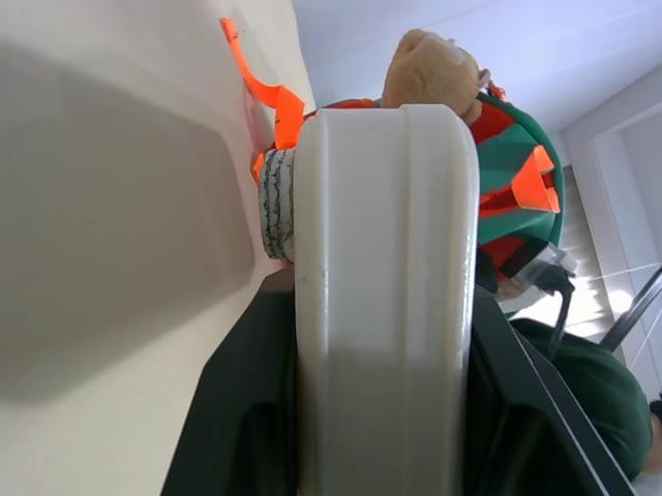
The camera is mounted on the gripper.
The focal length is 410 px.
What's the z-distance of the spot at pixel (x=387, y=274) from the camera (cm)?
6
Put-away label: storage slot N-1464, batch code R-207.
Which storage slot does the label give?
The label gives storage slot N-1464.
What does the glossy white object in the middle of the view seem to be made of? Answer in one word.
Plastic
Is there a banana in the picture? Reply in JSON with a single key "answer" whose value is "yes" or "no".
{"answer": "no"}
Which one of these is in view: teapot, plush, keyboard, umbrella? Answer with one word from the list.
Plush
How far away from the viewer does the spot at pixel (x=304, y=161) sit (cm)?
7
Find the depth of the point at pixel (x=384, y=289). (Unit: cm)
6
